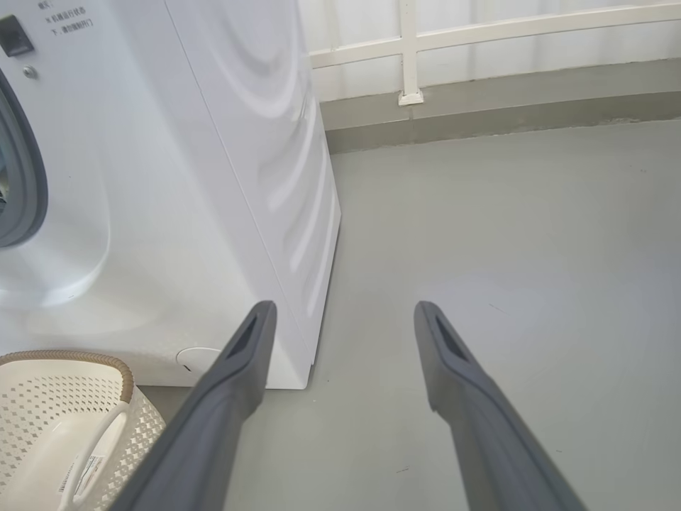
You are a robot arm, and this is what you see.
[request] From the camera's viewpoint, is the spot at pixel <548, 333> closer in than the spot at pixel <594, 77>? Return JSON.
[reply] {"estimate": true}
[request] From the camera's point of view, which is nearer: the spot at pixel <34, 211> or the spot at pixel <665, 143>? Return JSON.
[reply] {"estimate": "spot at pixel <34, 211>"}
[request] Taking depth into account, what's the distance between the spot at pixel <361, 189> and the spot at pixel <665, 143>? [metres] Return JSON.
[reply] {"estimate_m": 0.663}
[request] In the actual world, the spot at pixel <312, 160> is how far from the spot at pixel <34, 211>? [metres] Return JSON.
[reply] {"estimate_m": 0.338}
